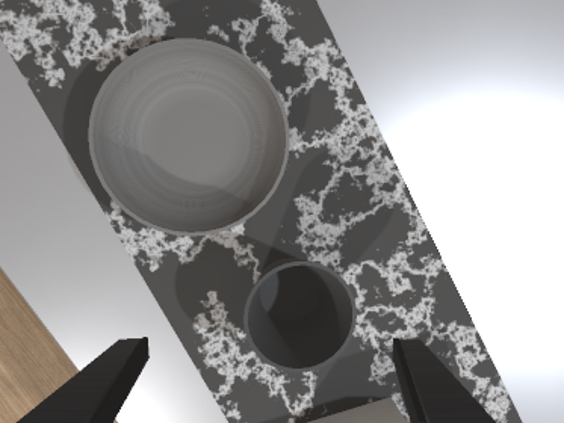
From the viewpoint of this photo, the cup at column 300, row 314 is 448 mm away.
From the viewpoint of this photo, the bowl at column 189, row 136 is 424 mm away.
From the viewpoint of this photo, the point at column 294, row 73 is 430 mm away.
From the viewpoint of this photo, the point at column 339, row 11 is 429 mm away.
